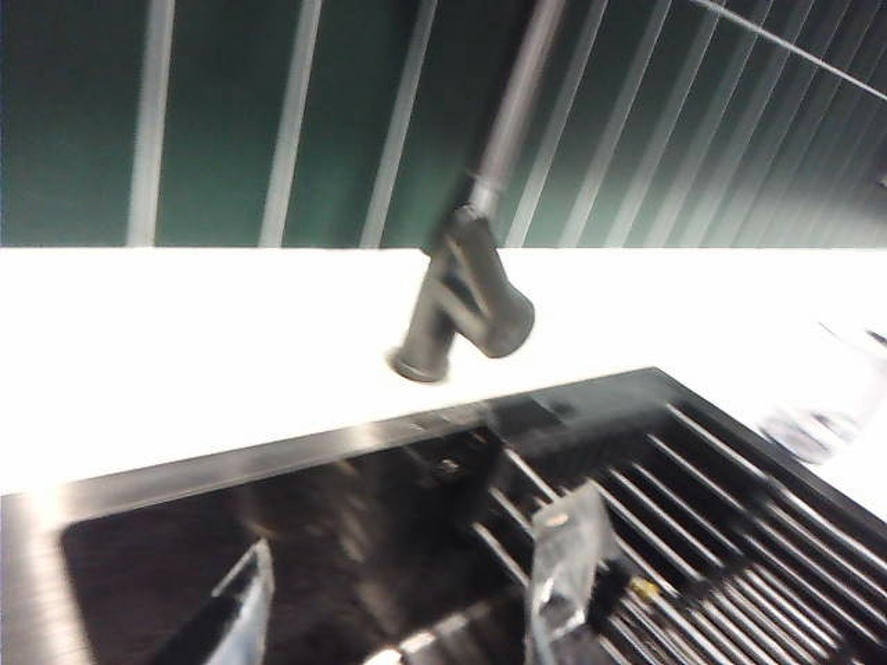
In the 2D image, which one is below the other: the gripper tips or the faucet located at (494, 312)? In the 2D image, the gripper tips are below the faucet located at (494, 312).
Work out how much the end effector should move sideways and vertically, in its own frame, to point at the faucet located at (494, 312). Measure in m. Shift 0.028 m right and 0.078 m down.
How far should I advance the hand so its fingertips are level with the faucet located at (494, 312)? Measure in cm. That'd be 24.5 cm.
